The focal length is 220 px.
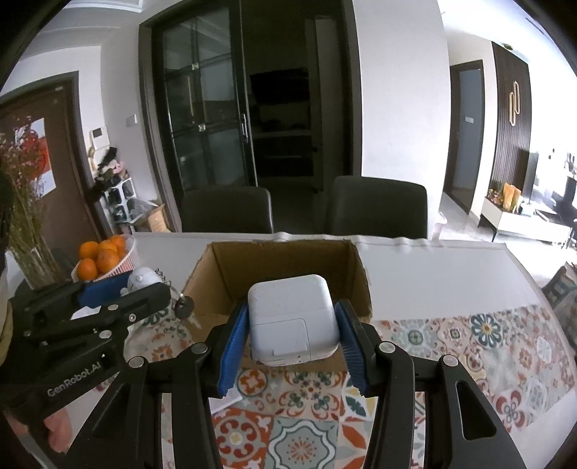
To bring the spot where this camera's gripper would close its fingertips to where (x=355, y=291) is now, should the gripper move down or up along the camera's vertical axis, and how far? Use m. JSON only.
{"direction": "down", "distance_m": 0.025}

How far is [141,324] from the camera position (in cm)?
38.5

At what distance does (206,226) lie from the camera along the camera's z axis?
74.1 cm

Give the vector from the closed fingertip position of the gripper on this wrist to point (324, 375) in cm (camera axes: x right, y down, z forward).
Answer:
(4.9, 15.9, 17.3)

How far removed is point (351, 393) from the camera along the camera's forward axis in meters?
0.270

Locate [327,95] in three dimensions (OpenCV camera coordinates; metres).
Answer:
(0.240, -1.023, 1.218)

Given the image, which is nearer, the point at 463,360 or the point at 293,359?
the point at 293,359

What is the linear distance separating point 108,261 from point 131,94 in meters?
1.635

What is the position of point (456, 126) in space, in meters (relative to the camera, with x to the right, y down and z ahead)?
(2.470, -1.833, 2.285)

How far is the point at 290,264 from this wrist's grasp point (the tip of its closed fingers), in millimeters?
231

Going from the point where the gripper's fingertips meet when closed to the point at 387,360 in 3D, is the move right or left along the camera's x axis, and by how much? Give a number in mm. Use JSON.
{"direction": "right", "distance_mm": 34}

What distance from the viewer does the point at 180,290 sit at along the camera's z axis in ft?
1.578

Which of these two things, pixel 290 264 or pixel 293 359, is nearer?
pixel 293 359

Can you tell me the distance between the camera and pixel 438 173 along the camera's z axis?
117.9 cm

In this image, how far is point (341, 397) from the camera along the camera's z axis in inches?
10.49

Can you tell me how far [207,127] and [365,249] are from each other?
4.695ft

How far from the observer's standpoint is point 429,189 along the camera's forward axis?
1260 millimetres

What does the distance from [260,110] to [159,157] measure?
64.85 inches

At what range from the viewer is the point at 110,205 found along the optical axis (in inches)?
58.32

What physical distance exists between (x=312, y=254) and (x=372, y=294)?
181mm

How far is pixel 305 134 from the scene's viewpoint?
2.667 metres

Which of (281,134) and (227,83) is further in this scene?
(281,134)

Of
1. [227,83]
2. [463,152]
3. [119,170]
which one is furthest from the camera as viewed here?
[463,152]

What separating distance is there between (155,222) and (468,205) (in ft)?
11.953

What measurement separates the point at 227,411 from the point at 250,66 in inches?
125.86

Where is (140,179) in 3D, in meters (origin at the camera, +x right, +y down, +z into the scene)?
(-1.311, -0.597, 1.532)

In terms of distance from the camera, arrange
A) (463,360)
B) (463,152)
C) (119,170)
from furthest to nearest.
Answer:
(463,152) → (119,170) → (463,360)
